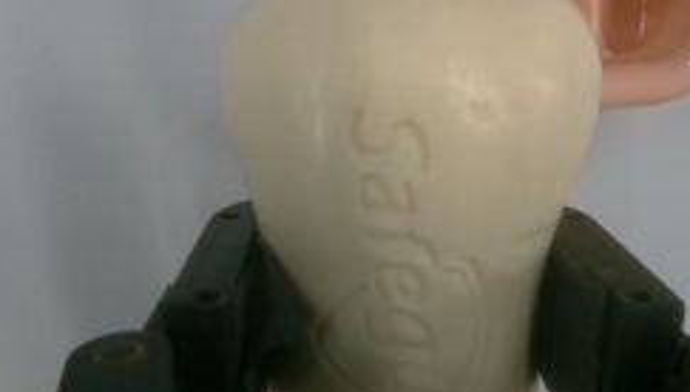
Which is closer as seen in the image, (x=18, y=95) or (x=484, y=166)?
(x=484, y=166)

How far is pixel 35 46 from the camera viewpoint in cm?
14.3

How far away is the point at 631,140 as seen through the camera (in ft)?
0.540

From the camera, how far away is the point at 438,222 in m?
0.076

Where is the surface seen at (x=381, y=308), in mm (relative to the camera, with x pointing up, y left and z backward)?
(-14, -5, -79)

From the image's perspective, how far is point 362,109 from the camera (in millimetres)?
73

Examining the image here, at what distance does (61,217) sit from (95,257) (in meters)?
0.013

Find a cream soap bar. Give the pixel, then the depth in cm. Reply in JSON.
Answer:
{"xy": [407, 220], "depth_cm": 7.6}

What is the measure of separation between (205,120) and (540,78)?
9.5 centimetres

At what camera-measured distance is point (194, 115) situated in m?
0.150

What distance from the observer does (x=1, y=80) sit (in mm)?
144

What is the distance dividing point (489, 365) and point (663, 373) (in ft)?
0.068

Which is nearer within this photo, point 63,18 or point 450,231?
point 450,231

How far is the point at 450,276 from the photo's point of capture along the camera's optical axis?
7.8cm

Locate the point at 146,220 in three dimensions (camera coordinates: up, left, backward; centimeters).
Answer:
(-0.6, 5.0, -15.6)

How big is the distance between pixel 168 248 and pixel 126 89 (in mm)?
41

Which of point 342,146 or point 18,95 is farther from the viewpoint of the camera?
point 18,95

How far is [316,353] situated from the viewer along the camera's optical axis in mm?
84
